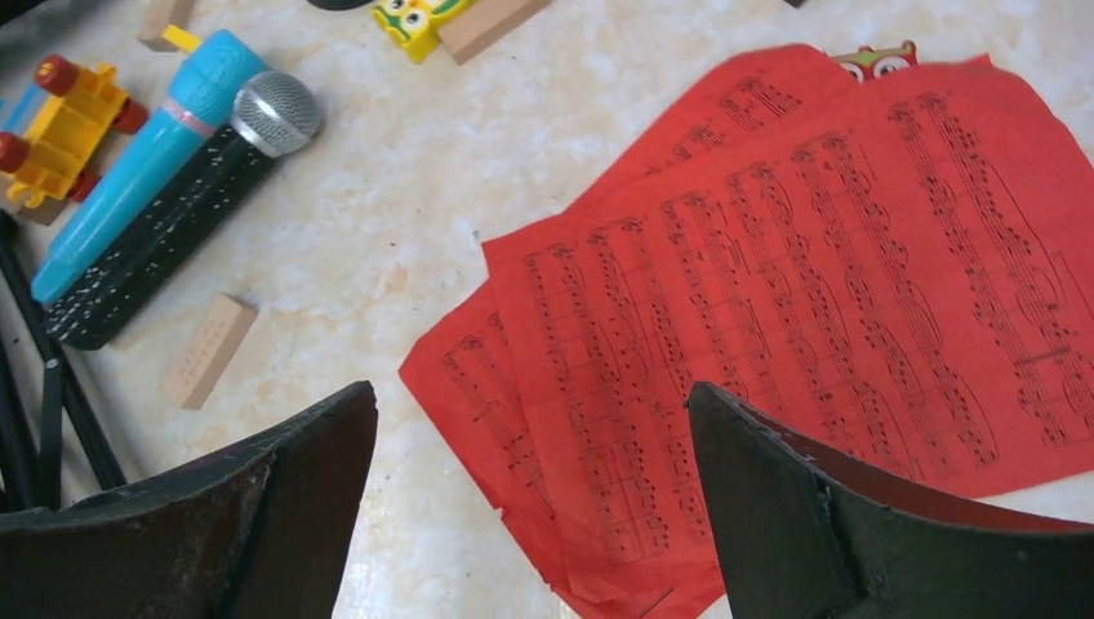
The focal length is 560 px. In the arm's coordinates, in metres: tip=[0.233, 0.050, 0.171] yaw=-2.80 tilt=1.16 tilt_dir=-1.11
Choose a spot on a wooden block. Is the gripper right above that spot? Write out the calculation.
Wooden block: at (191, 379)
Going straight down, the gripper lands at: (611, 431)
Gap right in the image ≈ -0.270 m
Gap up in the image ≈ 0.034 m
Image right, in the arm's axes = (cos(yaw), sin(yaw)) = (cos(-2.80), sin(-2.80)) = (-0.942, -0.335)
Image up, in the arm's axes = (-sin(yaw), cos(yaw)) = (0.335, -0.942)
Move = gap right × image right + gap up × image up = -0.270 × (-0.942, -0.335) + 0.034 × (0.335, -0.942) = (0.266, 0.058) m
Target = tip + move = (0.233, 0.050) + (0.266, 0.058) = (0.499, 0.108) m
Length of the move = √(0.266² + 0.058²) = 0.272 m
Lined up (within 0.02 m)? 0.272 ≥ 0.02, so no
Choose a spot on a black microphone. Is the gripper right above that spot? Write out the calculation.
Black microphone: at (271, 128)
Going straight down, the gripper lands at: (611, 431)
Gap right in the image ≈ -0.207 m
Gap up in the image ≈ 0.188 m
Image right, in the arm's axes = (cos(yaw), sin(yaw)) = (cos(-2.80), sin(-2.80)) = (-0.942, -0.335)
Image up, in the arm's axes = (-sin(yaw), cos(yaw)) = (0.335, -0.942)
Move = gap right × image right + gap up × image up = -0.207 × (-0.942, -0.335) + 0.188 × (0.335, -0.942) = (0.258, -0.108) m
Target = tip + move = (0.233, 0.050) + (0.258, -0.108) = (0.491, -0.058) m
Length of the move = √(0.258² + (-0.108)²) = 0.280 m
Lined up (within 0.02 m)? 0.280 ≥ 0.02, so no
